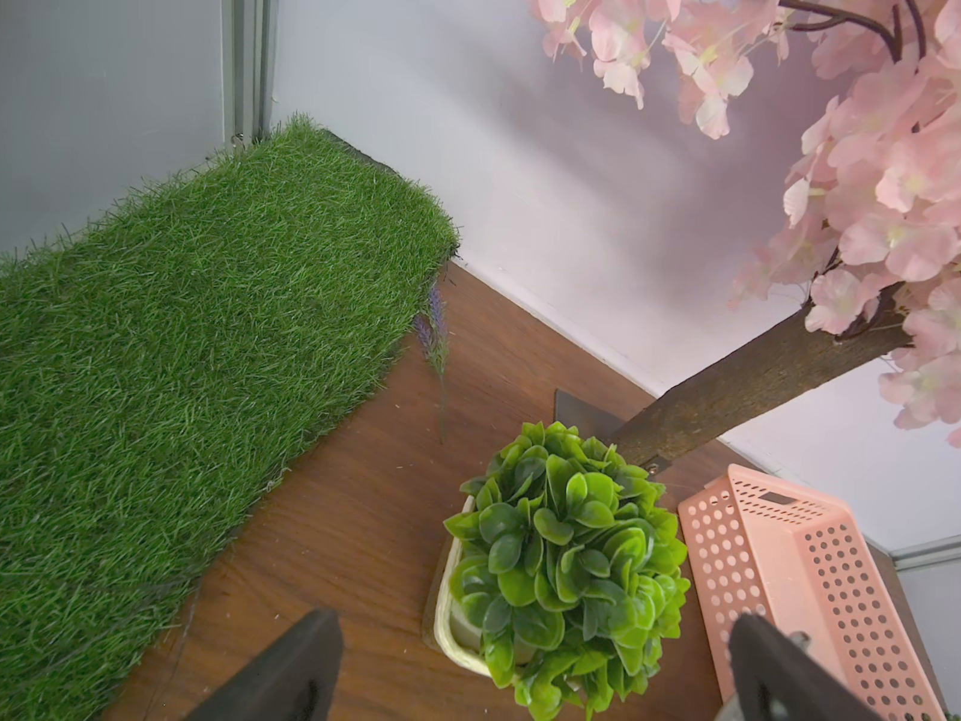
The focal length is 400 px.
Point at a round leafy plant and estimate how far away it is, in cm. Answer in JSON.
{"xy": [569, 584], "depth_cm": 19.8}
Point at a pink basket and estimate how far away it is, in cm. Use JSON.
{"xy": [781, 557], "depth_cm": 53.5}
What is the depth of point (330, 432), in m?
0.331
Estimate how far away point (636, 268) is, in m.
0.495
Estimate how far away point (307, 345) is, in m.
0.334
